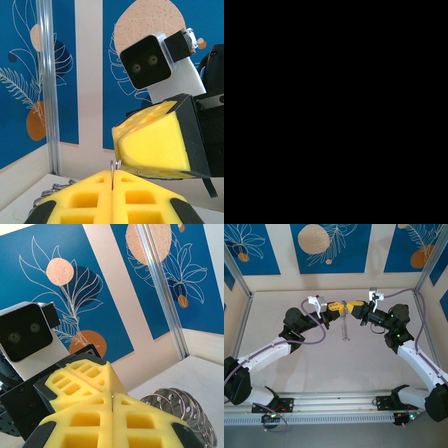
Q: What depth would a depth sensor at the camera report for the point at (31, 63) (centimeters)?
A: 68.2 centimeters
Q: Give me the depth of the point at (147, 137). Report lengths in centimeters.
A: 10.2 centimeters
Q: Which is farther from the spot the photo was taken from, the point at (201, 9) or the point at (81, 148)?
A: The point at (81, 148)
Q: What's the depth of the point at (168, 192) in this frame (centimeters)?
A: 6.9 centimeters
